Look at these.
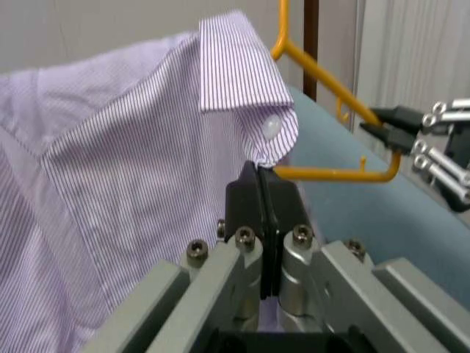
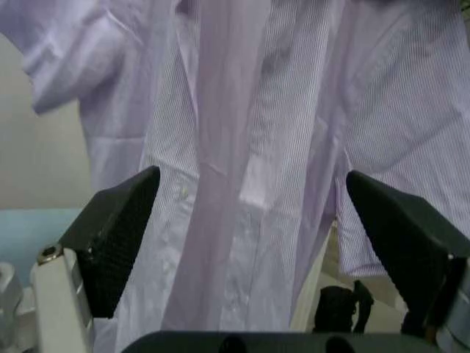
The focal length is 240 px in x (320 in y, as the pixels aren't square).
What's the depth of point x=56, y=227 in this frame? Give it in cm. 52 cm
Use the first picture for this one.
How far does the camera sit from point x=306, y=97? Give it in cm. 78 cm
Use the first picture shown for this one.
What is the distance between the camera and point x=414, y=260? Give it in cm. 49 cm
